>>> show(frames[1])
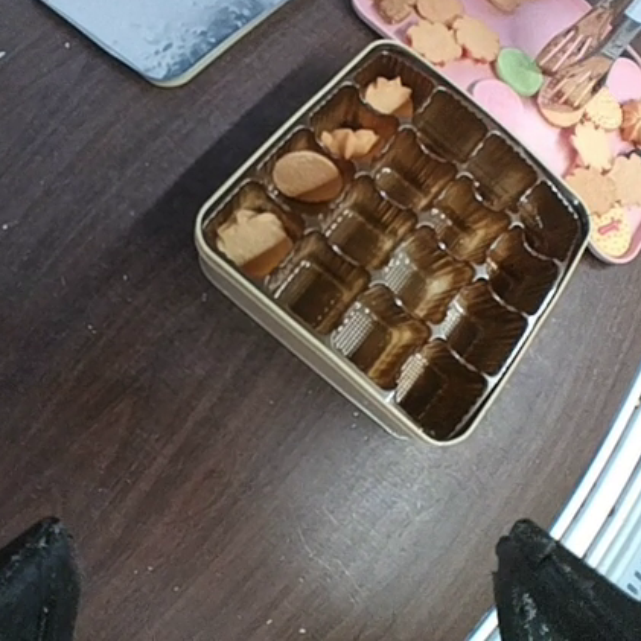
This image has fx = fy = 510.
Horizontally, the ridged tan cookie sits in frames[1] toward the right.
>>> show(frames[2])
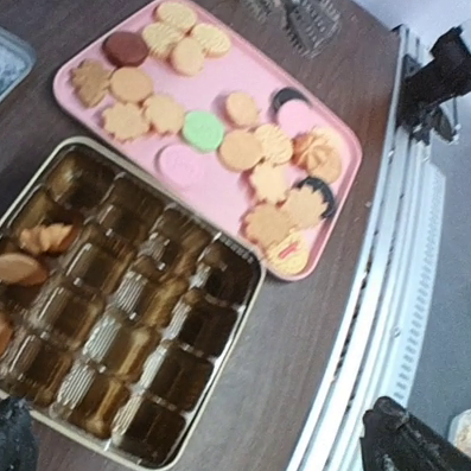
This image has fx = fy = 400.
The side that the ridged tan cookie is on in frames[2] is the left.
